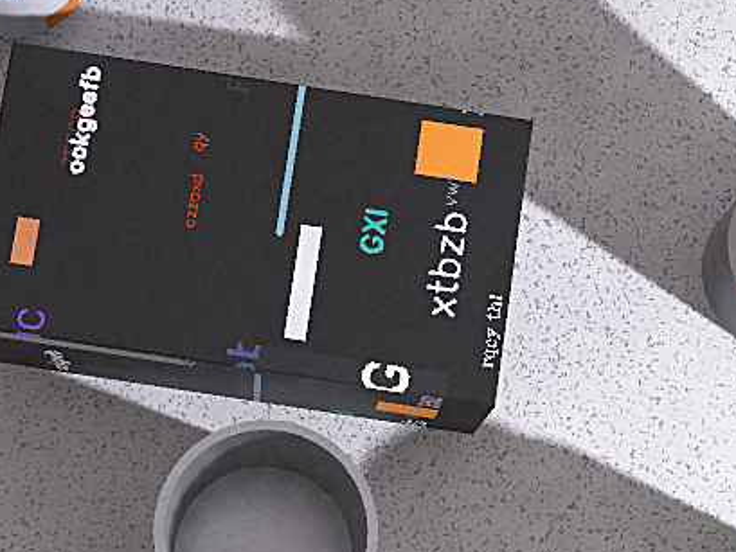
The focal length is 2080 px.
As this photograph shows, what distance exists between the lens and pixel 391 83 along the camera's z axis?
734 millimetres

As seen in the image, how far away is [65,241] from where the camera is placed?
64.9cm

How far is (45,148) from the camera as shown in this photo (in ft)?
2.149

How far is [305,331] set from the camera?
0.647m

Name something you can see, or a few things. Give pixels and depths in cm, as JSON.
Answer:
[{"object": "box", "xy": [247, 238], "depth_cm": 65.3}]

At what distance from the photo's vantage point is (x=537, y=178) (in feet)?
2.395

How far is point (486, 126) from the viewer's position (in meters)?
0.665

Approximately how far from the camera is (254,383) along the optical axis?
0.670m

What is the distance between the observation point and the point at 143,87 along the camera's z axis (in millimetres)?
661
